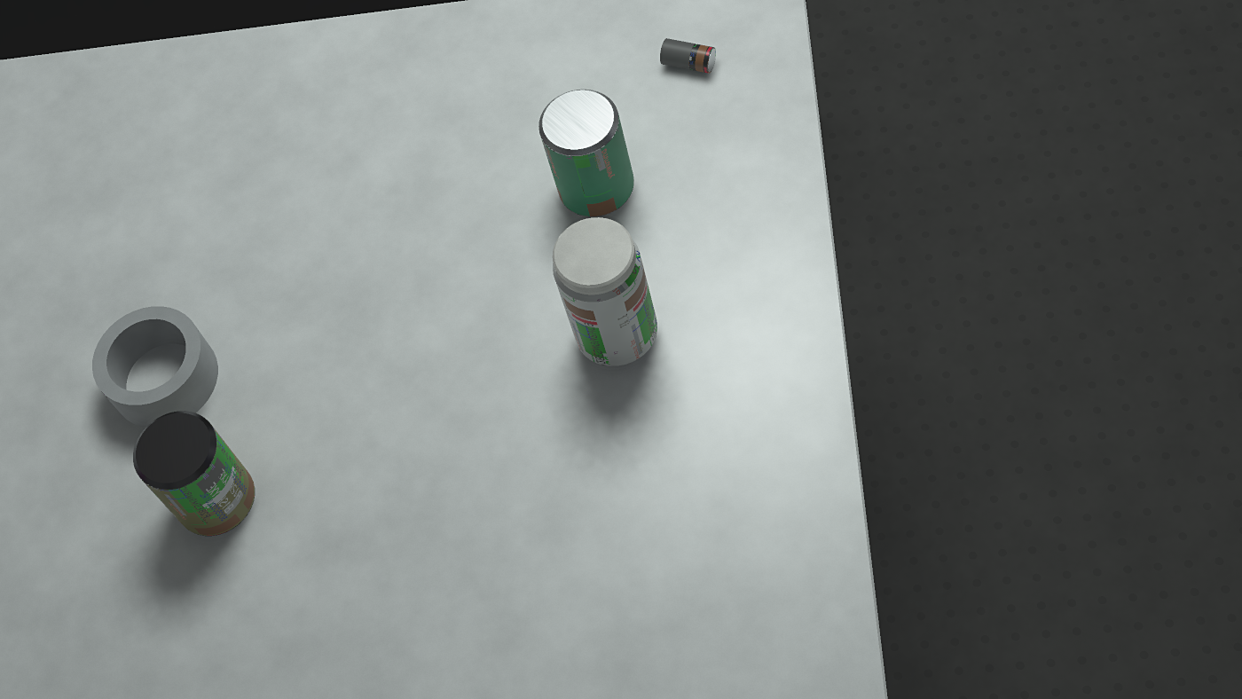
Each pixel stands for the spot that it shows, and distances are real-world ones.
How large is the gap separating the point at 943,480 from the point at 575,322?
0.830 metres

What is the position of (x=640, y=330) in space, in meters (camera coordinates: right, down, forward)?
(0.018, -0.017, 1.577)

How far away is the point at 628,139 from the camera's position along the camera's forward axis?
1.734 metres

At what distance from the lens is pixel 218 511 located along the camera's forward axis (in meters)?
1.554

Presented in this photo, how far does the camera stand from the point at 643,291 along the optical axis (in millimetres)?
1545

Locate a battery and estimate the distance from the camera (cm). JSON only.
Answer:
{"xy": [687, 55], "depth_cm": 174.3}

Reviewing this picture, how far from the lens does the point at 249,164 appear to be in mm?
1786

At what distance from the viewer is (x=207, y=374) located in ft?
5.405

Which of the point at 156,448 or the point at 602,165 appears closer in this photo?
the point at 156,448

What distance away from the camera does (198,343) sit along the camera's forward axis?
1634mm

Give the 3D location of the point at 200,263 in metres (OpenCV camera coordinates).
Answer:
(-0.411, -0.084, 1.737)

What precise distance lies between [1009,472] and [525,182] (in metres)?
0.828

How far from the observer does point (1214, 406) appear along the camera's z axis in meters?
2.231

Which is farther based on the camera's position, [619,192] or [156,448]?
[619,192]

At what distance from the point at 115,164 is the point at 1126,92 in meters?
1.395

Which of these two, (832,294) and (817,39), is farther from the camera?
(817,39)

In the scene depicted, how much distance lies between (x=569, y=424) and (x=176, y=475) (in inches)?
13.54

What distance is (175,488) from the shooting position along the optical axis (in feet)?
4.915
